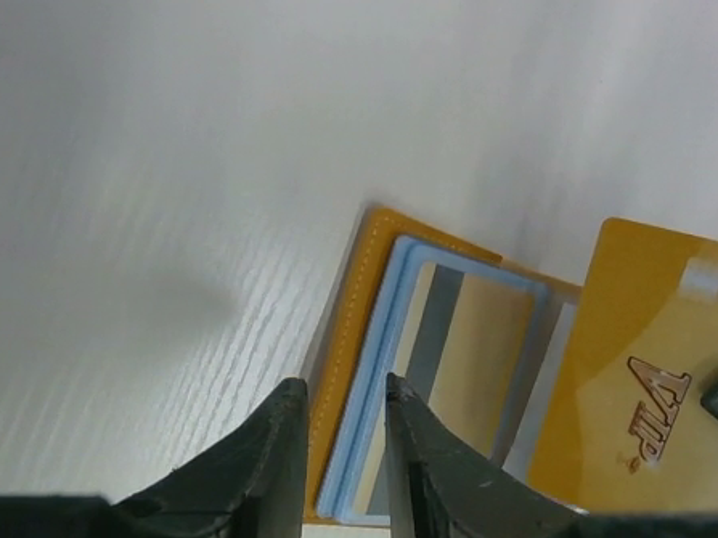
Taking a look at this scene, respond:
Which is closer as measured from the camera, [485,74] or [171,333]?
[171,333]

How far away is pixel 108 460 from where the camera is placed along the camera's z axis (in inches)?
6.62

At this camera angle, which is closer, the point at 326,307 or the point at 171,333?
the point at 171,333

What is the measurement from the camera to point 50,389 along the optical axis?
0.519 feet

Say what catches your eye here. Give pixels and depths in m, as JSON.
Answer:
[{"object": "gold card", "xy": [646, 391], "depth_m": 0.167}, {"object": "shiny grey card", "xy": [461, 352], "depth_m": 0.216}]

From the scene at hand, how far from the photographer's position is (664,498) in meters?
0.166

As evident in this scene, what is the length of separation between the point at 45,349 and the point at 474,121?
14.9 centimetres

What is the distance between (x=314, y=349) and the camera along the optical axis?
0.641 feet

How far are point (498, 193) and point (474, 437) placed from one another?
88mm

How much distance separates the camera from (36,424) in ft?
0.517

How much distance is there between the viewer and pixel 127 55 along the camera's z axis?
15.7 cm

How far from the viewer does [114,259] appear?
16.2cm

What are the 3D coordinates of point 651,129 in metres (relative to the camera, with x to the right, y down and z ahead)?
(0.117, -0.056, 0.258)

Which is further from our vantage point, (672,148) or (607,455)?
(672,148)

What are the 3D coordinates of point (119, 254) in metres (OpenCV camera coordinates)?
(-0.063, -0.004, 0.162)

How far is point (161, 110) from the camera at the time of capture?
163 mm

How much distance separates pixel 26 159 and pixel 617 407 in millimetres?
166
